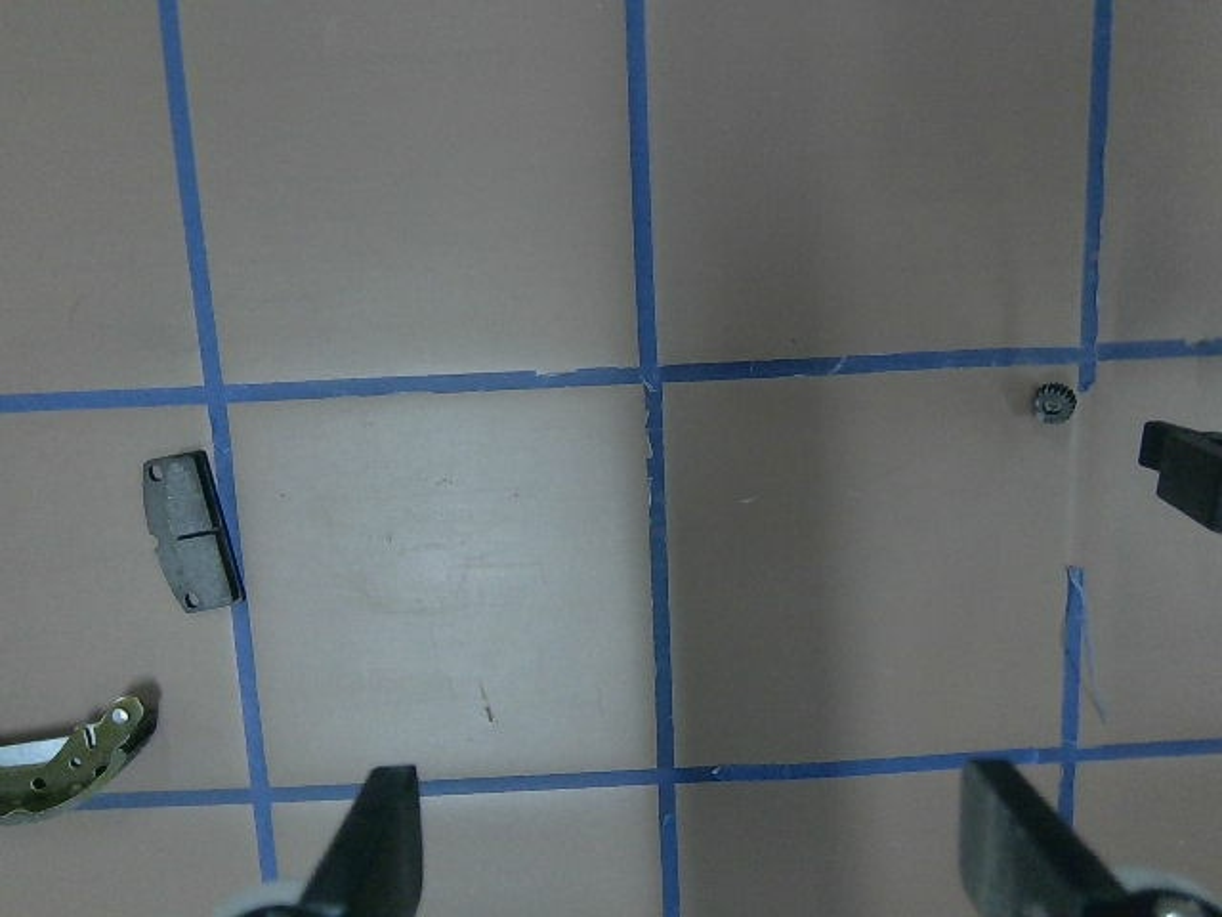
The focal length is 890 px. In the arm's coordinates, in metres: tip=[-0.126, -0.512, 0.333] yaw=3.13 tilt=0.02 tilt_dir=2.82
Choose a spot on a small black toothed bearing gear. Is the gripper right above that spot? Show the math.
Small black toothed bearing gear: pixel (1054, 402)
Where the gripper would land: (631, 492)
Gap right in the image ~ 0.234 m
Gap up in the image ~ 0.046 m
Image right, in the arm's axes = (cos(yaw), sin(yaw)) = (cos(3.13), sin(3.13)) = (-1.000, 0.012)
Image up, in the arm's axes = (-sin(yaw), cos(yaw)) = (-0.012, -1.000)
Move = gap right * image right + gap up * image up = 0.234 * (-1.000, 0.012) + 0.046 * (-0.012, -1.000) = (-0.235, -0.043) m
Goal = tip + move = (-0.126, -0.512) + (-0.235, -0.043) = (-0.361, -0.555) m
Length of the move = sqrt((-0.235)**2 + (-0.043)**2) = 0.239 m
Lined up (within 0.02 m)? 0.239 >= 0.02, so no
